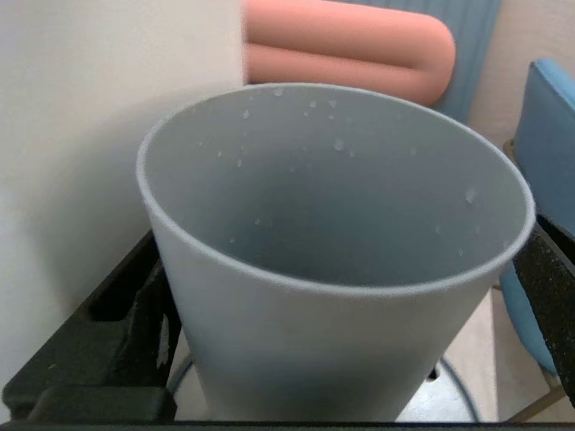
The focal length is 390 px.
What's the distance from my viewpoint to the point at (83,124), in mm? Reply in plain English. The distance from the camera to the point at (83,124) is 86 millimeters.
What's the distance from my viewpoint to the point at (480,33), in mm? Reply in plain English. The distance from the camera to the point at (480,33) is 731 millimeters.
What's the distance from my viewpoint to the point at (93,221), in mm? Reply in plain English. The distance from the camera to the point at (93,221) is 98 millimeters.
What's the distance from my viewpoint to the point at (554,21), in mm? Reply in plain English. The distance from the camera to the point at (554,21) is 697 millimeters.
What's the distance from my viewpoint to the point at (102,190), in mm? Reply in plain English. The distance from the camera to the point at (102,190) is 96 millimeters.
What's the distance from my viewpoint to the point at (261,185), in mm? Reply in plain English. The distance from the camera to the point at (261,185) is 118 millimeters.
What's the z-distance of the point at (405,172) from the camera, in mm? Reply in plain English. In this image, the depth of the point at (405,172) is roughly 113 millimeters.
